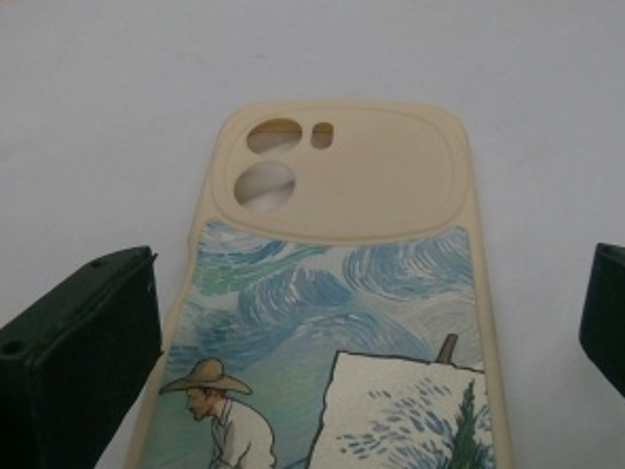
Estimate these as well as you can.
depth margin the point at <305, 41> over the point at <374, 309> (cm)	9
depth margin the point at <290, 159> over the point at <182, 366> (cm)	3
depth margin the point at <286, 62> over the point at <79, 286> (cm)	12
